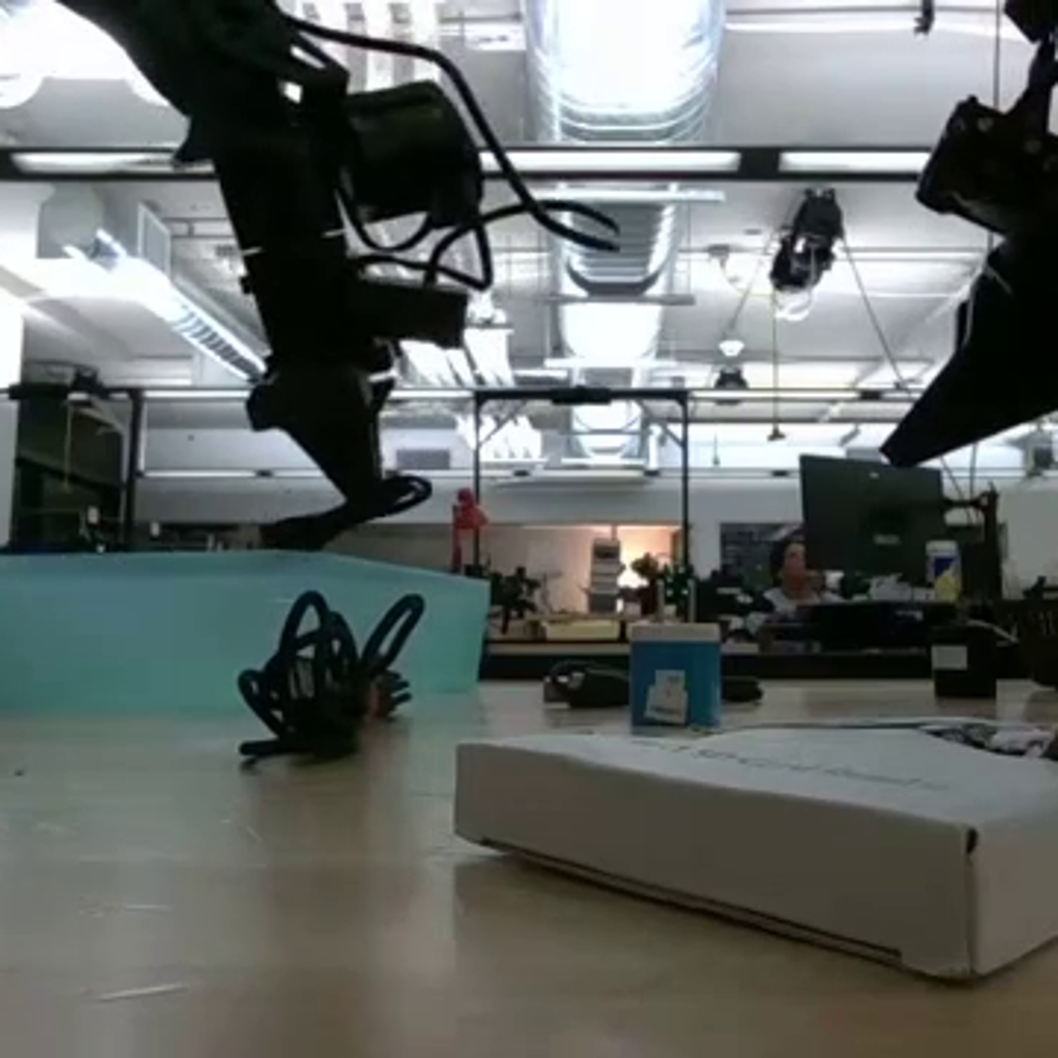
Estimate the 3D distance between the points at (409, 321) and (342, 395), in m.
0.08
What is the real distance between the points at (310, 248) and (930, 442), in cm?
32.3
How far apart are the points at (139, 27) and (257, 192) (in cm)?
9.2
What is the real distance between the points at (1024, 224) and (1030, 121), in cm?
6.7
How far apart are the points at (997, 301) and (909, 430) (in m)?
0.06
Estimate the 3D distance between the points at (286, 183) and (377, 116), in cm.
6.6
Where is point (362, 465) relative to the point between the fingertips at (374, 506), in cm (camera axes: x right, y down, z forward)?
-0.2, -2.3, -2.2
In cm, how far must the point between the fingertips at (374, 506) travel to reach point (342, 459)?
3.9
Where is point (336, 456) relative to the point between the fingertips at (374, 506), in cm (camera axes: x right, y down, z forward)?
-1.5, -2.8, -2.7
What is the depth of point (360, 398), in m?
0.46
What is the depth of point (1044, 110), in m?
0.34
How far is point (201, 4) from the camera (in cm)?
46.5
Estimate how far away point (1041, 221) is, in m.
0.29
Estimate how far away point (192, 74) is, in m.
0.48
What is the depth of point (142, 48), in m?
0.48
